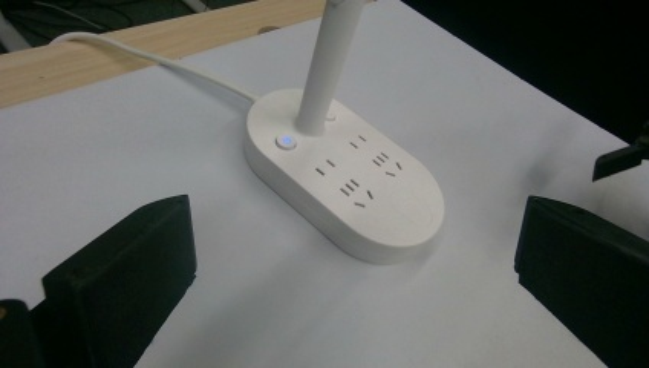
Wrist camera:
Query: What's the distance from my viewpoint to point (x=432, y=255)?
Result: Close to 26.4 centimetres.
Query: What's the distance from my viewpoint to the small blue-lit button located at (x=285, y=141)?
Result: Close to 25.3 centimetres.
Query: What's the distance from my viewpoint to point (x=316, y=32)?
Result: Close to 41.8 centimetres.
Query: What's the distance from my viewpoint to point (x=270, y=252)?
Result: Close to 23.2 centimetres.
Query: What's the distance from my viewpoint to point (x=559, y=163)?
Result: Close to 38.1 centimetres.
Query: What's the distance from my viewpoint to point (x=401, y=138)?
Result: Close to 33.9 centimetres.
